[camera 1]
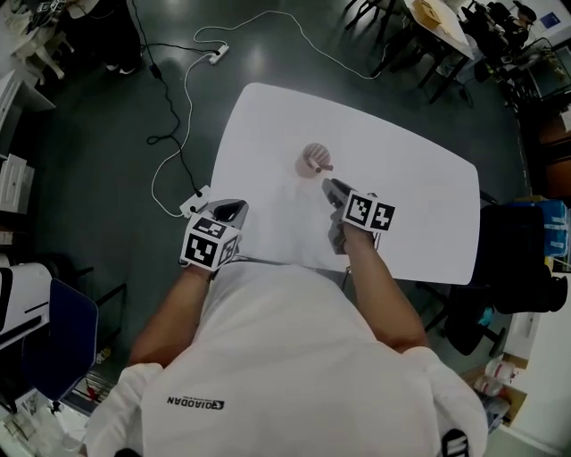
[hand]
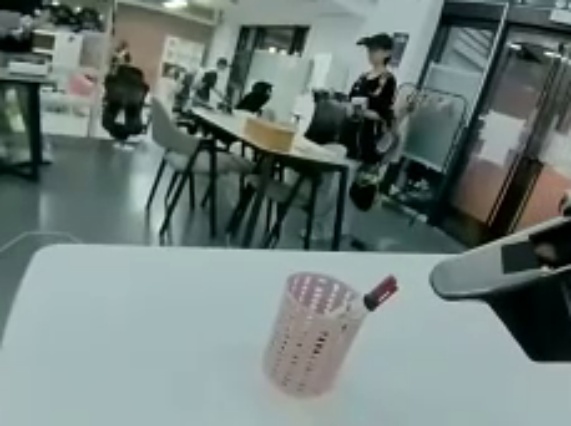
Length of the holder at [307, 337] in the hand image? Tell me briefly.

Physically, the holder at [307, 337] in the hand image is about 12.8 cm in length.

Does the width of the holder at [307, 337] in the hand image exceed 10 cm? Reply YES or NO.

NO

